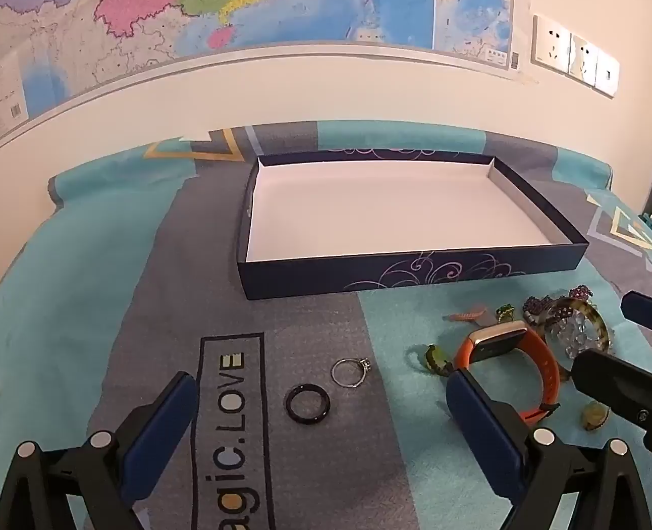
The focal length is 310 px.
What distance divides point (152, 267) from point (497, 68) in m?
0.514

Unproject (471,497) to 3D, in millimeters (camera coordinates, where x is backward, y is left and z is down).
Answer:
(-103, -69, 108)

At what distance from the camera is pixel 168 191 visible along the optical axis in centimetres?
33.6

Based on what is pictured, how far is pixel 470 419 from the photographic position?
88 mm

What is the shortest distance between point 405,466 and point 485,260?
148 millimetres

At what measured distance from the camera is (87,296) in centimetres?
20.1

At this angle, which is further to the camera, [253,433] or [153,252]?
[153,252]

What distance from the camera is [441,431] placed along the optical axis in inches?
5.21

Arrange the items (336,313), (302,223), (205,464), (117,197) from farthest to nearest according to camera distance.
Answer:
(117,197) > (302,223) > (336,313) > (205,464)

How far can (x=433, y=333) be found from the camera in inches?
7.10

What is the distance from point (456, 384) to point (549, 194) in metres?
0.380

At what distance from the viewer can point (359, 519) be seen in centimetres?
10.1

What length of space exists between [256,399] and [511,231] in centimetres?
27.1

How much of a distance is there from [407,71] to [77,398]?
19.22 inches

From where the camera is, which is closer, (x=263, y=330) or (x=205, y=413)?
(x=205, y=413)

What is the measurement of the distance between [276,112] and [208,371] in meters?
0.341

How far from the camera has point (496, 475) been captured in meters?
0.064

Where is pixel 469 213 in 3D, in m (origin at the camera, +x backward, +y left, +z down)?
(-0.285, -0.144, -0.053)

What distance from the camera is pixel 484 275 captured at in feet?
0.697

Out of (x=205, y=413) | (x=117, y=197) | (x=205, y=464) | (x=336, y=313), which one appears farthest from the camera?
(x=117, y=197)

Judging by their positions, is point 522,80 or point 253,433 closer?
point 253,433

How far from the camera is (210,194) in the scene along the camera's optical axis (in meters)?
0.319

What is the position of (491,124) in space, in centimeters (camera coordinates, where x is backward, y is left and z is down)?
(-40.4, -25.9, -22.4)
